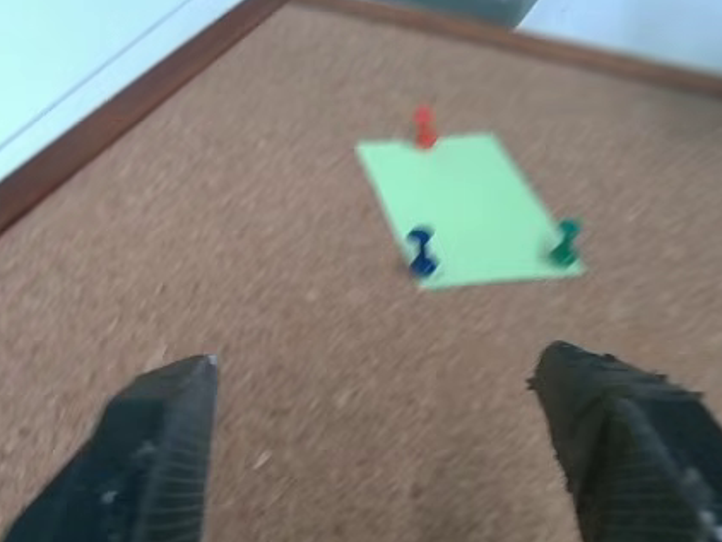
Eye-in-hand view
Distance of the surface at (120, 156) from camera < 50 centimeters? Yes.
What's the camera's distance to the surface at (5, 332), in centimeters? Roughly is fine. 18 centimeters.
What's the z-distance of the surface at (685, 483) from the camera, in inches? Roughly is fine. 3 inches.
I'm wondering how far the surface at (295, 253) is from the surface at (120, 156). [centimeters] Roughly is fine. 8 centimeters.
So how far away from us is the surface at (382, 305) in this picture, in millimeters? 192 millimeters.
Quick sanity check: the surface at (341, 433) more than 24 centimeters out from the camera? No.
